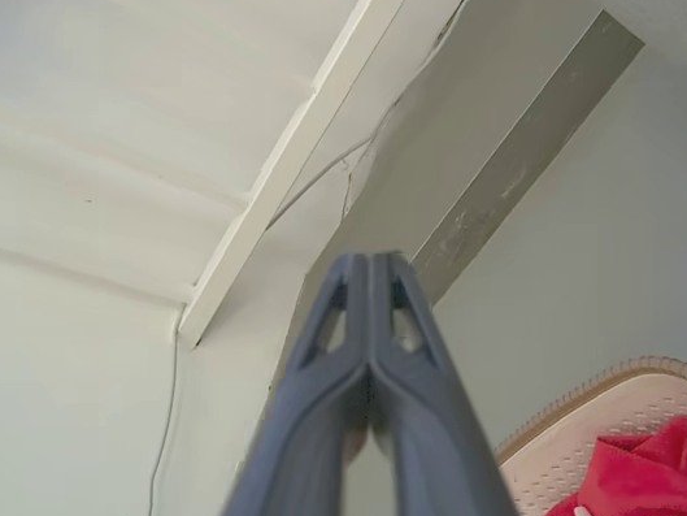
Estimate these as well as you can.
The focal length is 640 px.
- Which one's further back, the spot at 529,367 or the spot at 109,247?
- The spot at 109,247.
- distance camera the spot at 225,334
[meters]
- 1.049 m.
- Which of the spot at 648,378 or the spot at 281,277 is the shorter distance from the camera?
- The spot at 648,378.
